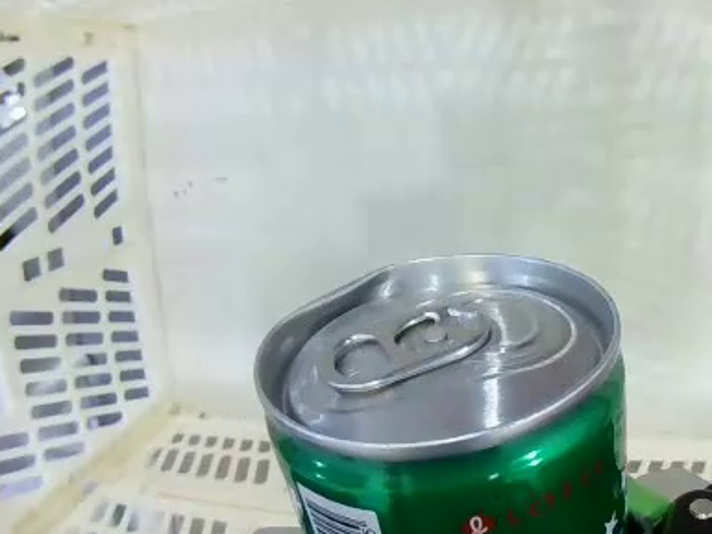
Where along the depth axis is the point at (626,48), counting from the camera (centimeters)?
I'd say 28.7 cm.
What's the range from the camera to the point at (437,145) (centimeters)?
Around 32.5 cm.
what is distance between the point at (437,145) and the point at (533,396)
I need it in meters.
I'd say 0.248 m.
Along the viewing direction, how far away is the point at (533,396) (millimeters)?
Looks like 91 mm.
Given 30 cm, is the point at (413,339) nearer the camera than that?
Yep
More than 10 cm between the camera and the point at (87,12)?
Yep
